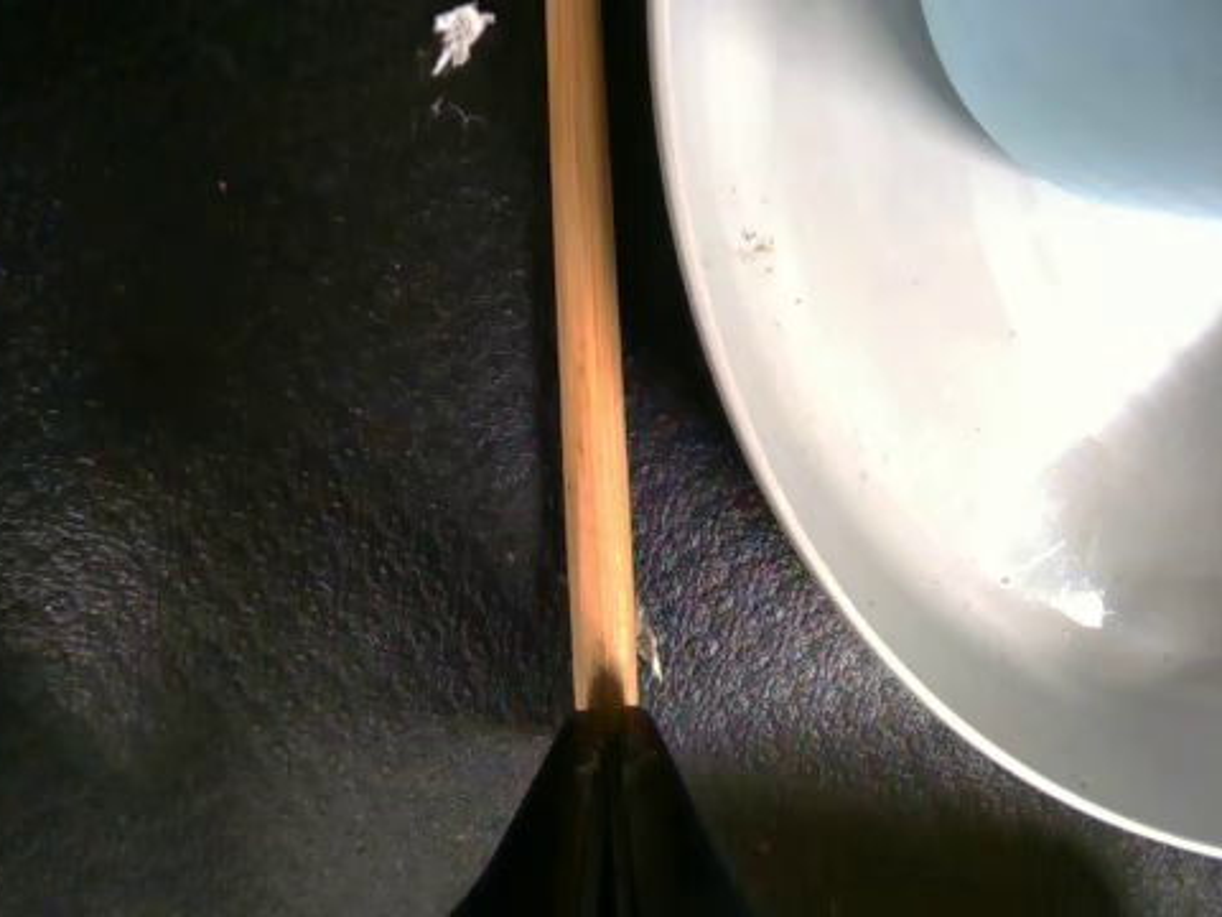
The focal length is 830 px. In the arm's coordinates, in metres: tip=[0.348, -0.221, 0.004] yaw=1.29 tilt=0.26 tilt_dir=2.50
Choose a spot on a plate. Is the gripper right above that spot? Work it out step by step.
Plate: at (1075, 398)
Where the gripper would land: (599, 709)
Gap right in the picture ≈ 0.057 m
Gap up in the picture ≈ 0.039 m
Picture right, in the arm's axes = (cos(yaw), sin(yaw)) = (cos(1.29), sin(1.29)) = (0.277, 0.961)
Picture up, in the arm's axes = (-sin(yaw), cos(yaw)) = (-0.961, 0.277)
Move = gap right × picture right + gap up × picture up = 0.057 × (0.277, 0.961) + 0.039 × (-0.961, 0.277) = (-0.022, 0.066) m
Goal = tip + move = (0.348, -0.221) + (-0.022, 0.066) = (0.326, -0.155) m
Distance to move = √((-0.022)² + 0.066²) = 0.070 m
Lined up (within 0.02 m)? 0.070 ≥ 0.02, so no
